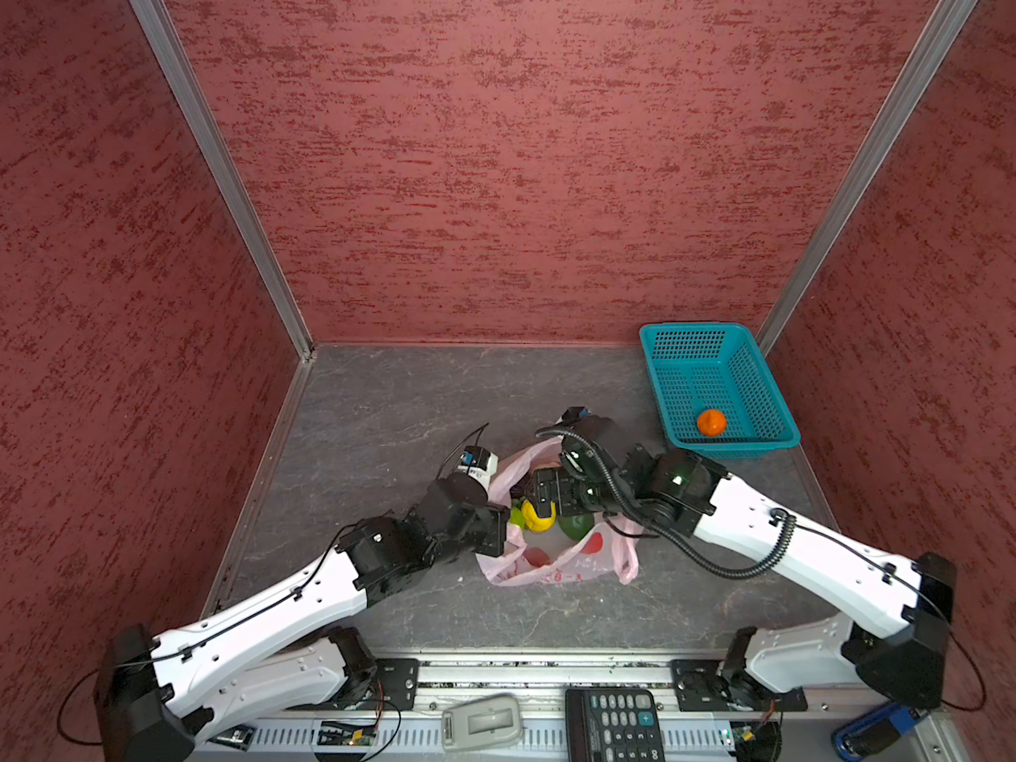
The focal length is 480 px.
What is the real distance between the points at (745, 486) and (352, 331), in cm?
103.1
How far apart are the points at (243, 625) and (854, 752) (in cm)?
83.4
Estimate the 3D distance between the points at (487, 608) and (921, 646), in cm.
60.7
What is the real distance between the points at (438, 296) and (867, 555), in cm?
95.6
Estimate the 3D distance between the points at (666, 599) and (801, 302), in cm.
76.1
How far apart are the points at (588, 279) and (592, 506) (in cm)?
64.5
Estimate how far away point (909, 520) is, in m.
0.812
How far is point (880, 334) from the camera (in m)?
0.882
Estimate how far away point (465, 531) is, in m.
0.582
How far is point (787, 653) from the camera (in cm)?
57.6
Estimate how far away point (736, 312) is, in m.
1.196
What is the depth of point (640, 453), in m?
0.550
